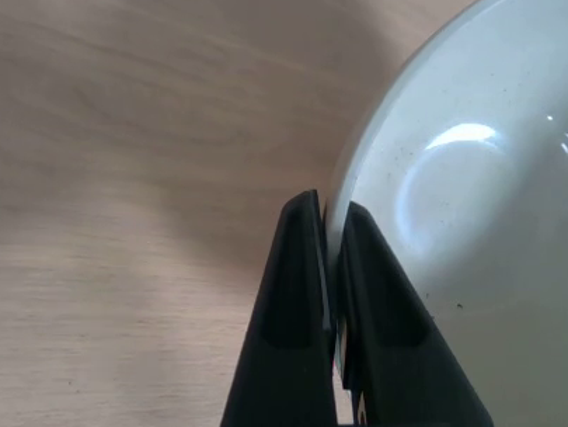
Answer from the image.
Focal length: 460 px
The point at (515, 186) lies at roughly 7.2 inches from the camera.
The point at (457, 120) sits 6.5 inches from the camera.
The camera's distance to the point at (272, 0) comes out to 7.0 inches.
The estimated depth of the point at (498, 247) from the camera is 7.3 inches.
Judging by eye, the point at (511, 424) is 6.5 inches from the camera.
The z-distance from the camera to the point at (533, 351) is 7.1 inches.
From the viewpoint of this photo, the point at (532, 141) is 6.9 inches away.
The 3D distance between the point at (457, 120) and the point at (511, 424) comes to 4.5 inches.
